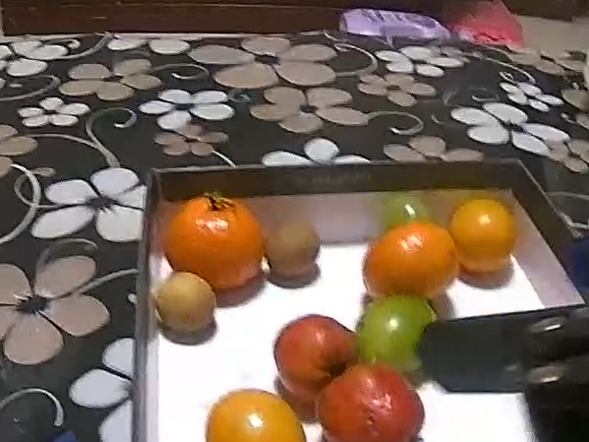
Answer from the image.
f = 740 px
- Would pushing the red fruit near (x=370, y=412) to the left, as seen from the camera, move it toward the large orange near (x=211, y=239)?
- yes
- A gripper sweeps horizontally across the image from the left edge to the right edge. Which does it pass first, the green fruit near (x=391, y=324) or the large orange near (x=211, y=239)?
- the large orange
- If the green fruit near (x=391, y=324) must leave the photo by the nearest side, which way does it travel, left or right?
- right
